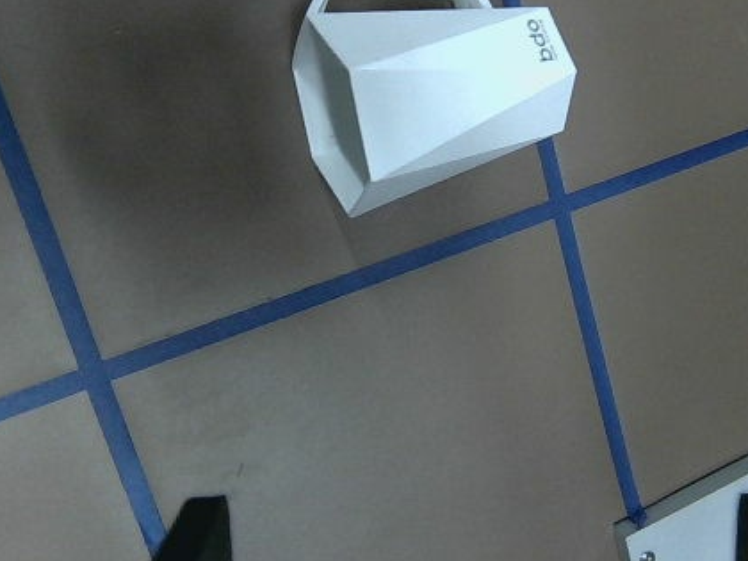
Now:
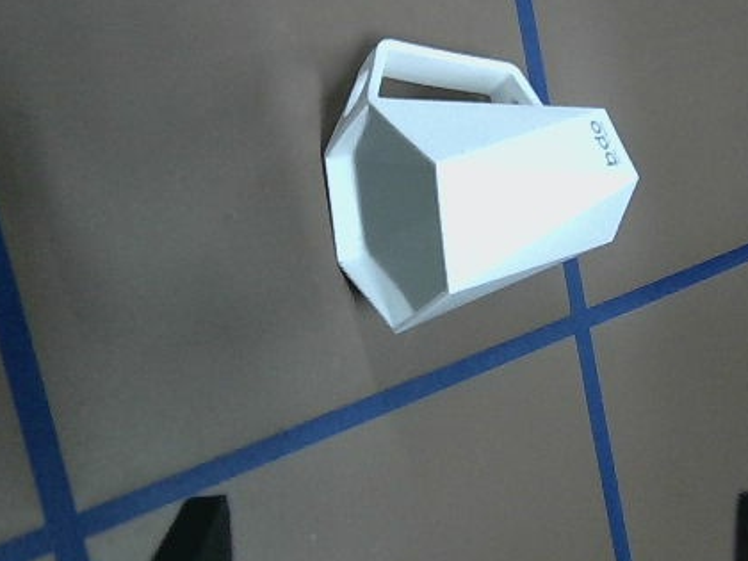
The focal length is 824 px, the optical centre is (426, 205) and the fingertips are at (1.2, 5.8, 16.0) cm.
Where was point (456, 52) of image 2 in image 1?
out of view
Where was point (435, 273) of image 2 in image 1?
[364, 166]
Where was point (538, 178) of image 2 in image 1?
[462, 77]
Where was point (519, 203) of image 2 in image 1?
[440, 101]
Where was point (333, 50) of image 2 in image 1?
out of view
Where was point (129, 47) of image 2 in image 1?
out of view
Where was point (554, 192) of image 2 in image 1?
[479, 89]
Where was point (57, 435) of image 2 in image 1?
[81, 298]
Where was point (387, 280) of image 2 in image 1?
[350, 173]
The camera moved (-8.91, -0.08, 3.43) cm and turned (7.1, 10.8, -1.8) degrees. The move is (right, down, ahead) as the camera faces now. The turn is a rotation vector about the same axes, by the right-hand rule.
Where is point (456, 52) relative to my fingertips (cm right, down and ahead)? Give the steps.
In image 1: out of view, so can't triangulate
Estimated depth ≈ 34.5 cm
Right of the camera = (x - centre x) × depth / focal length = (456 - 426) × 34.5 / 824 = 1.3 cm
Down from the camera = (y - centre y) × depth / focal length = (52 - 205) × 34.5 / 824 = -6.4 cm
Offset = (right, down, depth) - fingertips = (1.3, -6.4, 34.5) - (1.2, 5.8, 16.0) = (0.1, -12.2, 18.5) cm
Would closing now pinch that exact spot? no
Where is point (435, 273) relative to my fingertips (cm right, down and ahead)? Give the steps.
In image 1: (364, 166)
Lens distortion: small
With the camera's turn undone = (364, 166) rotated by (-7.1, -10.8, 1.8) degrees = (203, 264)
Shift in x = 203 - 435 = -232 px
Pixels from centre = 203 - 426 = -223 px
Depth = (focal length × move right - pixels from centre × move ahead) / shift = (824 × (-8.91) - (-223) × 3.43) / (-232) = (-7341.84 - (-764.89)) / (-232) = -6576.95 / (-232) = 28.3 cm
Right of the camera = (x - centre x) × depth / focal length = (435 - 426) × 28.3 / 824 = 0.3 cm
Down from the camera = (y - centre y) × depth / focal length = (273 - 205) × 28.3 / 824 = 2.3 cm
Offset = (right, down, depth) - fingertips = (0.3, 2.3, 28.3) - (1.2, 5.8, 16.0) = (-0.9, -3.5, 12.3) cm
Would closing now pinch that exact spot? no
